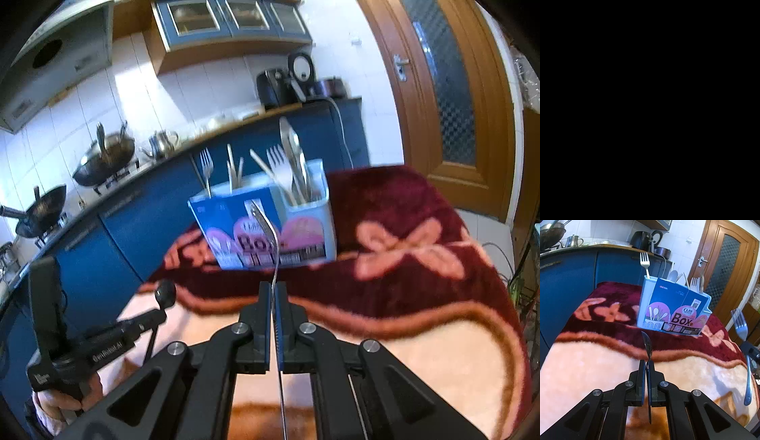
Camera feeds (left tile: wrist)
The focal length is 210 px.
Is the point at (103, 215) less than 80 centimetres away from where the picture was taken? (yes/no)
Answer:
Yes.
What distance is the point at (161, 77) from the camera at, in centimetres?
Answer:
82.6 centimetres.
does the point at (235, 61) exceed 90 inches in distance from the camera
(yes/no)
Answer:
No.
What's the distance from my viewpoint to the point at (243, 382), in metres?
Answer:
0.156 metres.
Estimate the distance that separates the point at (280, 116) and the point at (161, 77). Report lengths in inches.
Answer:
30.9 inches.
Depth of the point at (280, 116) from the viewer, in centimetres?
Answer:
82.2 centimetres.
